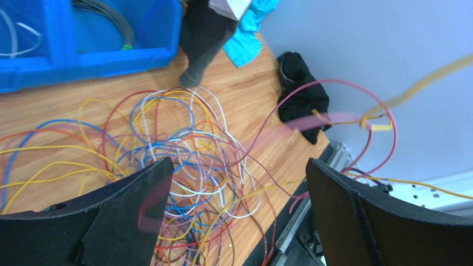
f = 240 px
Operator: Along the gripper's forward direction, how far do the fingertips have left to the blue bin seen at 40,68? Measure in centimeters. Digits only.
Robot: 11.7
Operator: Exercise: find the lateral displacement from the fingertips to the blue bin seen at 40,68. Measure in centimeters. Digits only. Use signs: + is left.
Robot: 19.8
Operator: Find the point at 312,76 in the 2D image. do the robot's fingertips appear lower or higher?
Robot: lower
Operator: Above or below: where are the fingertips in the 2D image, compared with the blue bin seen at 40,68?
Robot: below
